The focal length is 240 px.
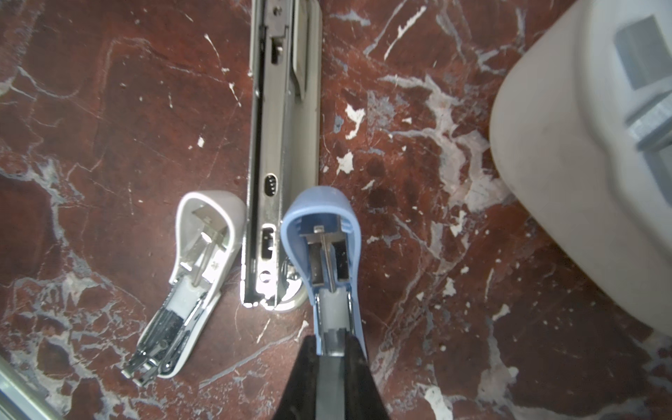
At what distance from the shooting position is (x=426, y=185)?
12.5cm

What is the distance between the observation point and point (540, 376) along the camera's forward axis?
121mm

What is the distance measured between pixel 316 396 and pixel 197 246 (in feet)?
0.257

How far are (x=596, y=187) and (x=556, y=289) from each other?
7.6cm

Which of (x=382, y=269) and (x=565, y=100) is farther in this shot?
(x=382, y=269)

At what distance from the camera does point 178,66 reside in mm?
136

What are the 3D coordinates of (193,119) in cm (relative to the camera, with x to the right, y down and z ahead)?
(-7.7, -5.0, 13.6)

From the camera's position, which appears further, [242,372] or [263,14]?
[242,372]

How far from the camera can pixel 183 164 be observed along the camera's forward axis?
5.38 inches

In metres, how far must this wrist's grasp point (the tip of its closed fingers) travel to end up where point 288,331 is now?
0.045

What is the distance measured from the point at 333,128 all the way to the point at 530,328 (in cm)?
14.1

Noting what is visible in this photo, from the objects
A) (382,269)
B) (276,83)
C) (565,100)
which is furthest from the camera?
(382,269)

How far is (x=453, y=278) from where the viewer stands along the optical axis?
0.124 m

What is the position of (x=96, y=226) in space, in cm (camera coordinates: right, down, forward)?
(-13.8, 0.8, 14.2)

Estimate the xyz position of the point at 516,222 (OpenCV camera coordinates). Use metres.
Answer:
(0.097, 0.005, 0.121)

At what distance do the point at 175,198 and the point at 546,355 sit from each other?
0.215 meters

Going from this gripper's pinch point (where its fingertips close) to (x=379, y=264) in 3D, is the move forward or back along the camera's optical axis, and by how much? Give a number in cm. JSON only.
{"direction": "forward", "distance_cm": 3.3}

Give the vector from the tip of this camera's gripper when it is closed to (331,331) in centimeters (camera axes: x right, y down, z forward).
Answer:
(0.3, -0.4, 0.3)

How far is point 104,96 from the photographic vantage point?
14.0 cm

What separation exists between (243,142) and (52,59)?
129 mm

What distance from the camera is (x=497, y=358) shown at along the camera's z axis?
0.123 meters

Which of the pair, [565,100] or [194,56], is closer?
[565,100]

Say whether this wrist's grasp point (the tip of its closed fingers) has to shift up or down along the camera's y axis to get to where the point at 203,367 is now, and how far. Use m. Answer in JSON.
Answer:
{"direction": "down", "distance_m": 0.034}

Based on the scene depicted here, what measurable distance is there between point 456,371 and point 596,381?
6.8 centimetres

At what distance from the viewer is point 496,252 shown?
0.122 metres

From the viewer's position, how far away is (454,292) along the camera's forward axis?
4.90 inches

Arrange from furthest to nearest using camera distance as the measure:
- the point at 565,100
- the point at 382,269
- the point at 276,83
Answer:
the point at 382,269, the point at 276,83, the point at 565,100
